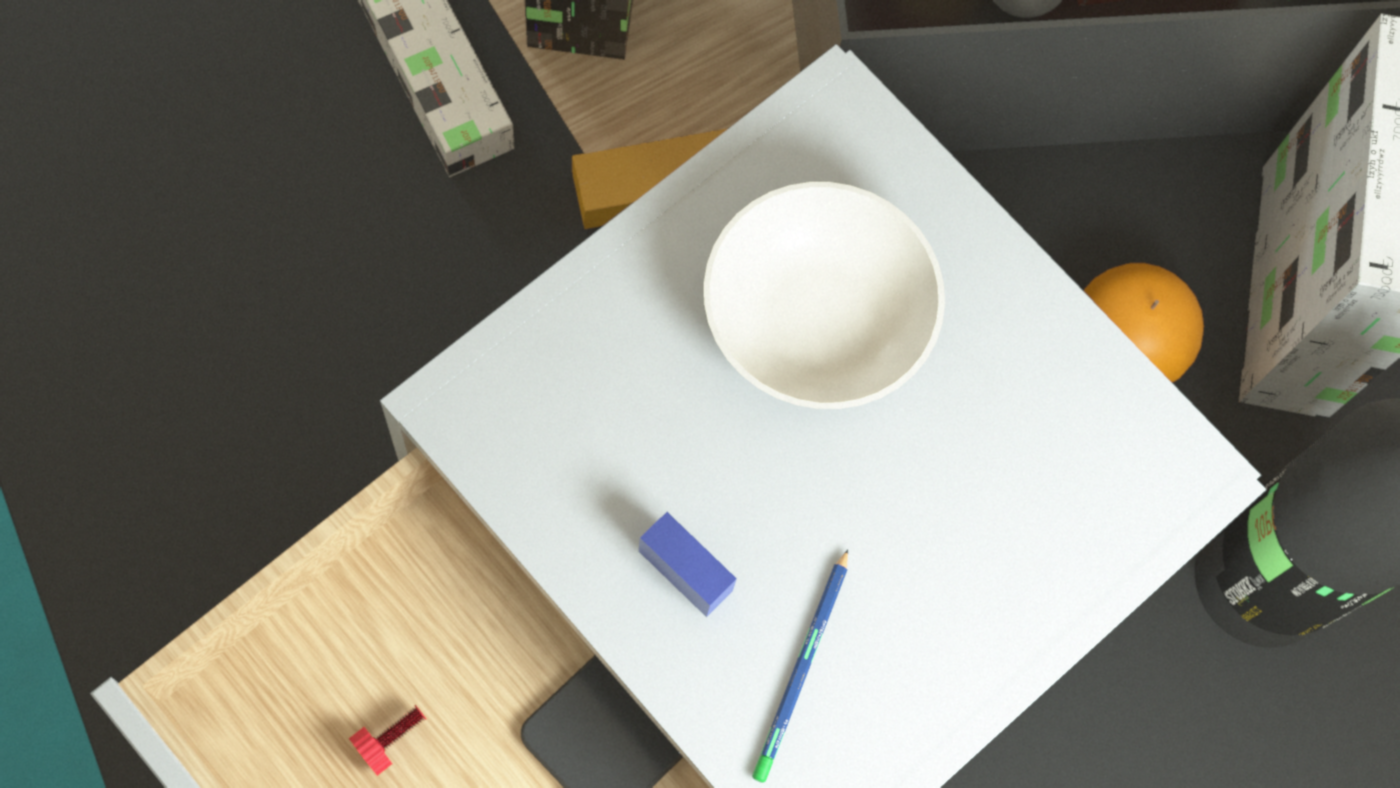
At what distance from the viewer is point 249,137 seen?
52.96 inches

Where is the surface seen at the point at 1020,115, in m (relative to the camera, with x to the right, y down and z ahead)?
(0.205, -0.178, 1.325)

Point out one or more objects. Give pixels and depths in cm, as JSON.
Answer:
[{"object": "pencil", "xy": [801, 670], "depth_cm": 99.3}, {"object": "box", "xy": [1330, 242], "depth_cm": 119.0}]

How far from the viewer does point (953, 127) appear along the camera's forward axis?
4.375 ft

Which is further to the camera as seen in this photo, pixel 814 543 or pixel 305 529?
pixel 305 529

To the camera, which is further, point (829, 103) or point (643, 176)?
point (643, 176)

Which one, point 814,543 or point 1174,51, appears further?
point 1174,51

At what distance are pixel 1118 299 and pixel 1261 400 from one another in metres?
0.13

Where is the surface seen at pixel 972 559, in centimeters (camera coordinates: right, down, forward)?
(13.4, 8.2, 102.1)

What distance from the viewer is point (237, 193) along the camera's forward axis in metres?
1.33

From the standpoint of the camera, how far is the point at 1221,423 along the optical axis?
1.32m

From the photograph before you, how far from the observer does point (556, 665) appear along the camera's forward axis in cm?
107.2

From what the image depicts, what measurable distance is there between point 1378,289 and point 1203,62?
21.8 cm

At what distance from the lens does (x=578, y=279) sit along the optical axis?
41.49 inches

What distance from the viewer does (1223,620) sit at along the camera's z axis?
1.27 m

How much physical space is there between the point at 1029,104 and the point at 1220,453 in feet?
1.13

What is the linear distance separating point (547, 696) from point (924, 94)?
18.05 inches

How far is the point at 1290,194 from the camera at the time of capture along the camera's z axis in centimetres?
129.7
